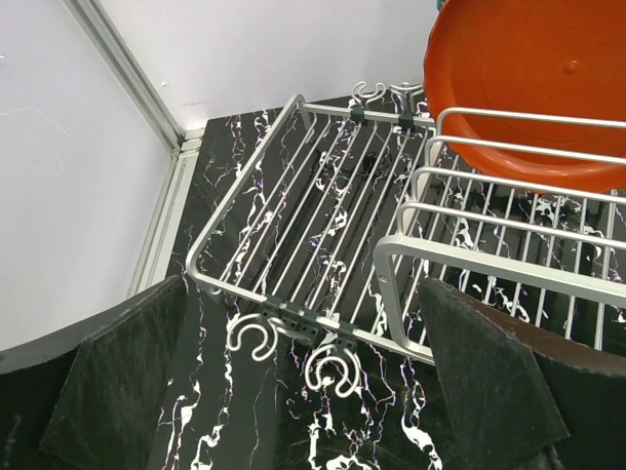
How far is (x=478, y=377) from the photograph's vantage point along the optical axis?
0.101 meters

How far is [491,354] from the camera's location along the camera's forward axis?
0.095 metres

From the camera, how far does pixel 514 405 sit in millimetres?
84

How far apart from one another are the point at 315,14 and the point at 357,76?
0.121 metres

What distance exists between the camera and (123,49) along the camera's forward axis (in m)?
0.609

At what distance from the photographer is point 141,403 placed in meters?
0.107

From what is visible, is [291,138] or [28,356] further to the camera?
[291,138]

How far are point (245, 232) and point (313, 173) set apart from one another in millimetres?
133

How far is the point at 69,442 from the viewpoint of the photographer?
0.245 ft

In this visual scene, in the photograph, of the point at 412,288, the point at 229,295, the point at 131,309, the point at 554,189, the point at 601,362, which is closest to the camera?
the point at 601,362

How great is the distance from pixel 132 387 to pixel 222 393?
1.196 feet

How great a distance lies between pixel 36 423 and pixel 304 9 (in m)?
0.608

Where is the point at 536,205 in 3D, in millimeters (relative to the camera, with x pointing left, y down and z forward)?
(-270, -35, 481)

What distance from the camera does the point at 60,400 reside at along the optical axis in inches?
2.82

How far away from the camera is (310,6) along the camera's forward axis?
559mm

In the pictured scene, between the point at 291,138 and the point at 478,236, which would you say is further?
the point at 291,138

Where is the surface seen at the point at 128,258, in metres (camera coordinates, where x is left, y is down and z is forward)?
(0.282, 0.035, 0.609)

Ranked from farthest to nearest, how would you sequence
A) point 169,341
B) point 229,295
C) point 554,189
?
point 229,295 > point 554,189 > point 169,341

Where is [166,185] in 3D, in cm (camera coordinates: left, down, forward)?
(25.3, -8.6, 69.0)

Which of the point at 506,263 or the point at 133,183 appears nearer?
the point at 506,263

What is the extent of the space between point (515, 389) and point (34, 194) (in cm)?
53.1

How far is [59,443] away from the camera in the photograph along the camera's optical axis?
7.2cm

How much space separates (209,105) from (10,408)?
0.709 metres
